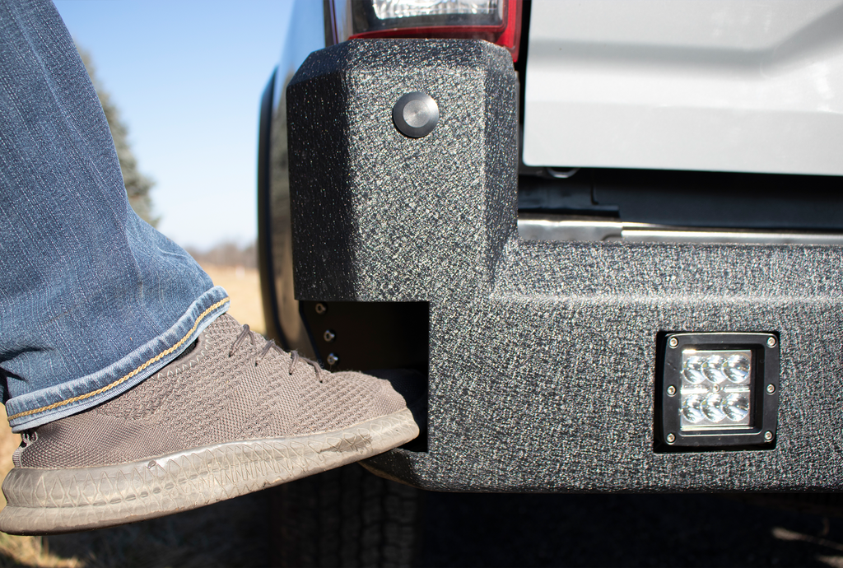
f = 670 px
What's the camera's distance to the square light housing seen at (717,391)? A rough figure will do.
Approximately 0.50 m.

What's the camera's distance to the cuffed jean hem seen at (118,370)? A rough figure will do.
Approximately 0.47 m.

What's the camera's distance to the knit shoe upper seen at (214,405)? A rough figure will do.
Approximately 0.49 m.

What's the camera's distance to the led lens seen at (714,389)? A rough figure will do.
Approximately 0.50 m.

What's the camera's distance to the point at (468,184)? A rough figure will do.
Approximately 0.48 m.

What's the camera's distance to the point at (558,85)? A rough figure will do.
Approximately 0.54 m.

